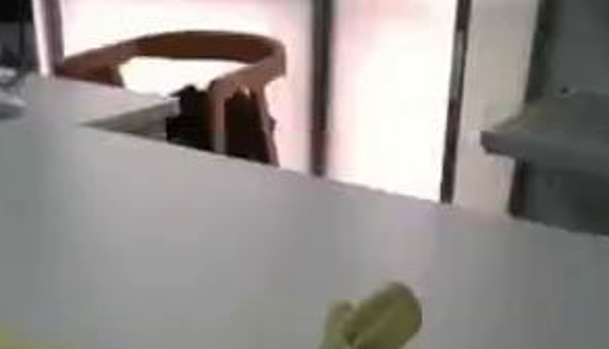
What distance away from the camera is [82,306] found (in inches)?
18.05

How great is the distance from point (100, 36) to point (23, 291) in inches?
88.03

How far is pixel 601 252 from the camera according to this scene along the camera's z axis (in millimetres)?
543

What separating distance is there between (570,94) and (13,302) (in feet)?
4.02

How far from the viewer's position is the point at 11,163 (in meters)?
0.76

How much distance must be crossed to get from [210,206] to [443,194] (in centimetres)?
57.7

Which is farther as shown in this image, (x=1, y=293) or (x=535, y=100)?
(x=535, y=100)

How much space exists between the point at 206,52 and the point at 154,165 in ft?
4.75

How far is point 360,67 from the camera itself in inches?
77.46

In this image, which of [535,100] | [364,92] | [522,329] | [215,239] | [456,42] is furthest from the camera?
[364,92]

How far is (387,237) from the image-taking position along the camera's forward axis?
0.57m

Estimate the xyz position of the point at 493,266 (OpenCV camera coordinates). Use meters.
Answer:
(0.145, 0.071, 0.516)

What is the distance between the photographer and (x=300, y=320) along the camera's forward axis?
0.44 meters

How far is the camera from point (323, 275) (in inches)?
19.83

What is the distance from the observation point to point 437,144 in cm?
187.7

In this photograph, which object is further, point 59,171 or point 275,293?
point 59,171

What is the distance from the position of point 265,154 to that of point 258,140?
0.04m

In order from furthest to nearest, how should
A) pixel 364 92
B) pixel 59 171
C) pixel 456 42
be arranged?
pixel 364 92
pixel 456 42
pixel 59 171

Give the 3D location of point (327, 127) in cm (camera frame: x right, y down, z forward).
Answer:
(7.1, -13.7, 208.6)

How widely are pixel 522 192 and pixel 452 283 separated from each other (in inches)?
42.88

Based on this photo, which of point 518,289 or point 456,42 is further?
point 456,42

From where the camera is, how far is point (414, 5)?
5.991 ft

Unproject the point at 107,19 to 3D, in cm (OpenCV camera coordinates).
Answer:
(-69.6, -54.3, 252.6)
